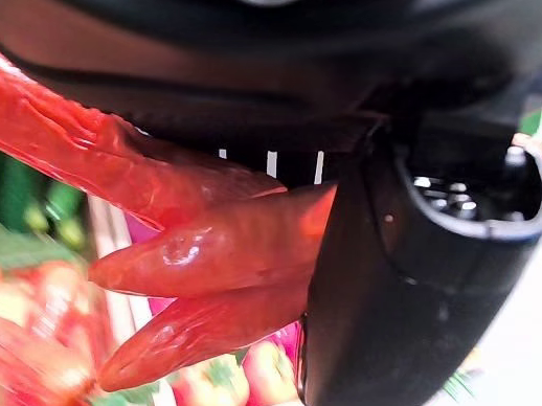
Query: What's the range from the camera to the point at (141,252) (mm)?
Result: That's 86 mm.
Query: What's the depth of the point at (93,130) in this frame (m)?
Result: The camera is 0.086 m from the point at (93,130).
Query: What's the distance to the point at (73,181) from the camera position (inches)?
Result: The depth is 3.5 in.
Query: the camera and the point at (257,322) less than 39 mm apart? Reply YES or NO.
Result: NO
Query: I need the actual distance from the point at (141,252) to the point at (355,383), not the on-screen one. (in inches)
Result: Approximately 2.5 in.
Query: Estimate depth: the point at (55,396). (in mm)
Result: I'd say 201 mm.
